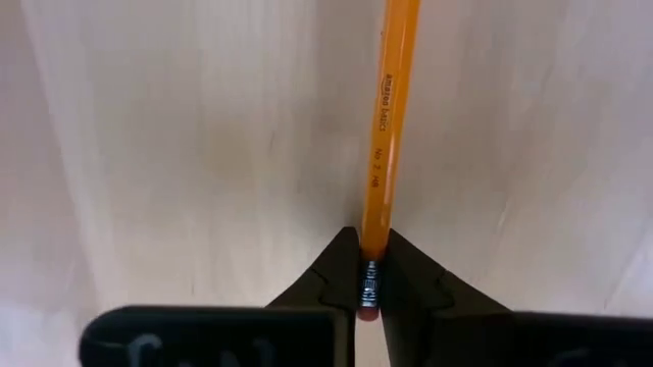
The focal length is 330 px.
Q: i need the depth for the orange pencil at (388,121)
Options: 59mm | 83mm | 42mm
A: 83mm
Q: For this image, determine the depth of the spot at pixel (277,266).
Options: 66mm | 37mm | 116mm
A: 116mm
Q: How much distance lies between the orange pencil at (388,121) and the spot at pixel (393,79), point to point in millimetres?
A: 10mm
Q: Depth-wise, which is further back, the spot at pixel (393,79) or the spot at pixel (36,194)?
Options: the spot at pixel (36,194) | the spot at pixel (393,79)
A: the spot at pixel (36,194)
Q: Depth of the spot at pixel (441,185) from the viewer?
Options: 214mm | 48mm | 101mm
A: 101mm
